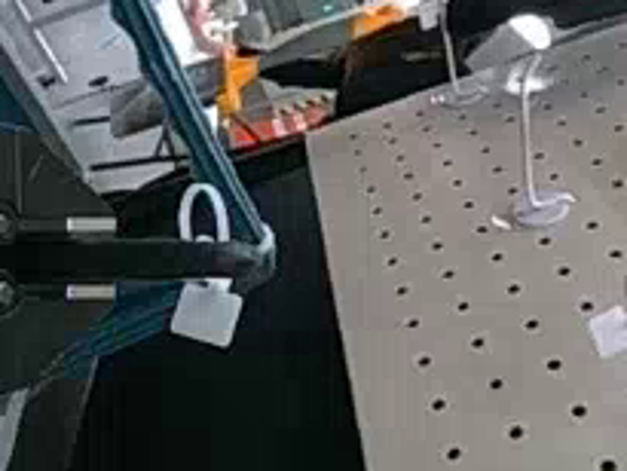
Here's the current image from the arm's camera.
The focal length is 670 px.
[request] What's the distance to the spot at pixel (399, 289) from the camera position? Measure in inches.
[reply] 15.2
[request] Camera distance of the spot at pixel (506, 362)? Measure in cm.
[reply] 31.5
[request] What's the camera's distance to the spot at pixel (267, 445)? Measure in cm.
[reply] 44.5
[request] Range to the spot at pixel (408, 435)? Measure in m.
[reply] 0.303
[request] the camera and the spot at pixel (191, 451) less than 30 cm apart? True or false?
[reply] false
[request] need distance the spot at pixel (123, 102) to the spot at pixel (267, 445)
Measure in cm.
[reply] 27.2
